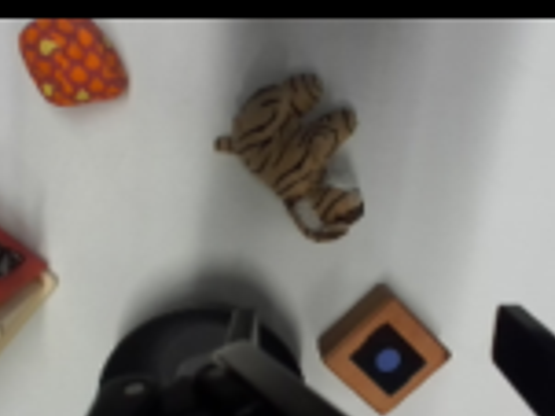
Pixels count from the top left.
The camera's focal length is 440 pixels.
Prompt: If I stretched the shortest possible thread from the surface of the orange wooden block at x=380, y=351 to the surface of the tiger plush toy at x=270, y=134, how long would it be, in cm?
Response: 7.7

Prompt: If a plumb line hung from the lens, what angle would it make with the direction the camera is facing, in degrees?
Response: 9

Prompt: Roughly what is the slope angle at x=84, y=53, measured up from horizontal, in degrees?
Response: 26

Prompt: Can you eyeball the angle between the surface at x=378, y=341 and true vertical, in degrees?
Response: 89

